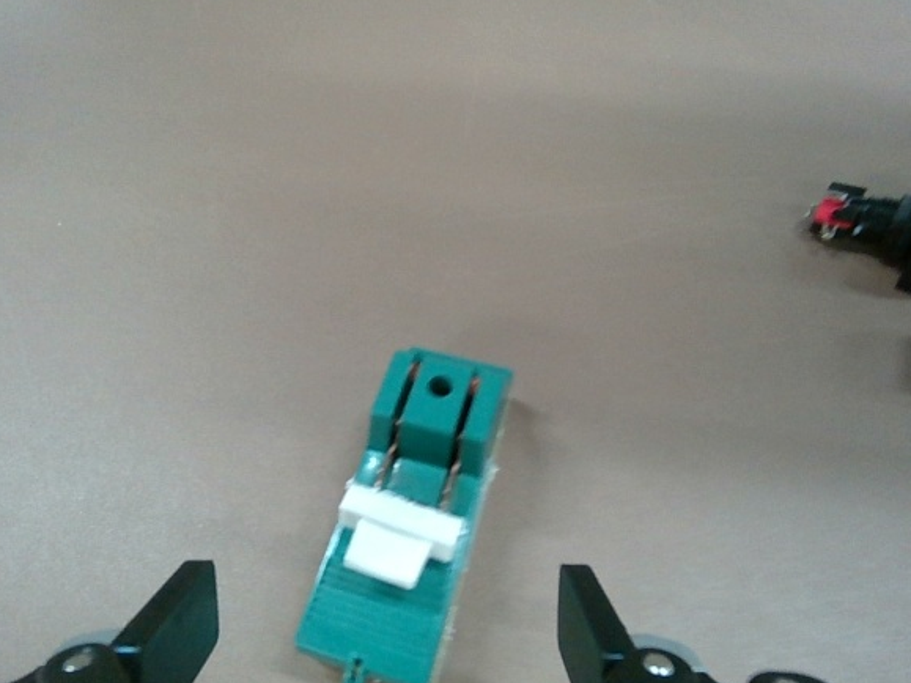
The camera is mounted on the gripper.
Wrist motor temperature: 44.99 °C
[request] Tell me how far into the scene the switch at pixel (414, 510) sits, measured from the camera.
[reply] 19.0 centimeters
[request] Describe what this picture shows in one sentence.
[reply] A green device with a white handle lies on a plain greyish-brown surface near two black gripper fingers, with a black and red object partly in view at the right.
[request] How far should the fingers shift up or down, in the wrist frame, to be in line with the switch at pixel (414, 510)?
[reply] up 1.6 centimeters
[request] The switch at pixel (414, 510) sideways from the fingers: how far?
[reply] right 0.7 centimeters
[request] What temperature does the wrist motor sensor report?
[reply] 44.99 °C
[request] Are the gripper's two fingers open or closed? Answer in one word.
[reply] Open
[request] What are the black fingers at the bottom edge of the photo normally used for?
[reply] They are used to grasp and hold objects.
